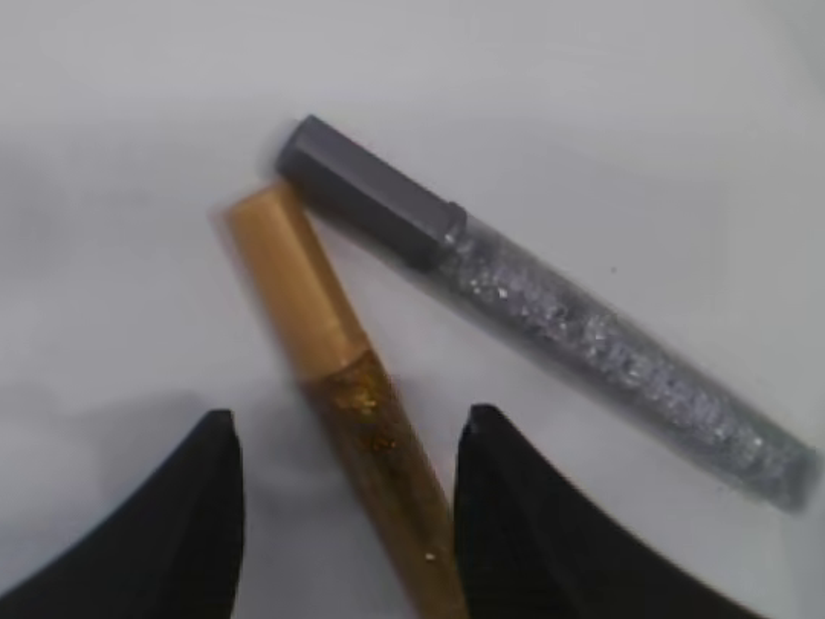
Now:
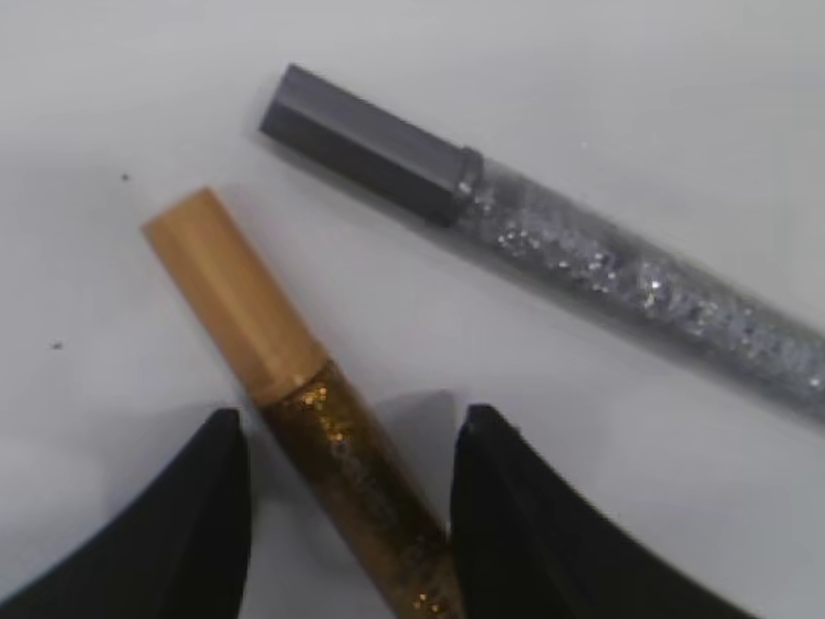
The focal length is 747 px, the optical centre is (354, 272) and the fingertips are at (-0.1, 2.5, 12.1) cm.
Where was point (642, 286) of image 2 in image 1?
[587, 337]
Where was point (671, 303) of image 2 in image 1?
[610, 354]
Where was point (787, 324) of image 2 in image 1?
[702, 380]
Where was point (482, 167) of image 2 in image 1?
[465, 222]
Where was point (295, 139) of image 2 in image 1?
[302, 180]
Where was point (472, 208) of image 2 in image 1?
[454, 257]
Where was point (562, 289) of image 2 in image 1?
[521, 336]
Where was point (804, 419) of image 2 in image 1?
[704, 462]
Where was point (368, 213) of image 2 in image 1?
[360, 252]
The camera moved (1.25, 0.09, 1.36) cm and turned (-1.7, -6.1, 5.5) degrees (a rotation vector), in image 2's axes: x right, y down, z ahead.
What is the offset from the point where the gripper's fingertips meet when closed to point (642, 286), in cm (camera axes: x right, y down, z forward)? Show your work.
Same point in image 1: (587, 337)
Lens distortion: small
Corrected for the turn = (587, 337) rotated by (1.7, 6.1, -5.5) degrees = (681, 290)
Parallax in x = 681 - 642 = 39 px
Pixels from centre = 681 - 354 = 327 px
Depth = (focal length × move right - pixels from centre × move ahead) / parallax = (747 × 1.25 - 327 × 1.36) / 39 = (933.75 - 444.72) / 39 = 489.03 / 39 = 12.5 cm
Right of the camera = (x - centre x) × depth / focal length = (642 - 354) × 12.5 / 747 = 4.8 cm
Down from the camera = (y - centre y) × depth / focal length = (286 - 272) × 12.5 / 747 = 0.2 cm
Offset = (right, down, depth) - fingertips = (4.8, 0.2, 12.5) - (-0.1, 2.5, 12.1) = (4.9, -2.3, 0.4) cm
Would the fingertips close on that exact spot? no
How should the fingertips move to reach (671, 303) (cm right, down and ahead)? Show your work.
Same point in image 1: (610, 354)
Lens distortion: small
Corrected for the turn = (610, 354) rotated by (1.7, 6.1, -5.5) degrees = (708, 305)
Parallax in x = 708 - 671 = 37 px
Pixels from centre = 708 - 354 = 354 px
Depth = (focal length × move right - pixels from centre × move ahead) / parallax = (747 × 1.25 - 354 × 1.36) / 37 = (933.75 - 481.44) / 37 = 452.31 / 37 = 12.2 cm
Right of the camera = (x - centre x) × depth / focal length = (671 - 354) × 12.2 / 747 = 5.2 cm
Down from the camera = (y - centre y) × depth / focal length = (303 - 272) × 12.2 / 747 = 0.5 cm
Offset = (right, down, depth) - fingertips = (5.2, 0.5, 12.2) - (-0.1, 2.5, 12.1) = (5.3, -2.0, 0.1) cm
Would the fingertips close on that exact spot? no
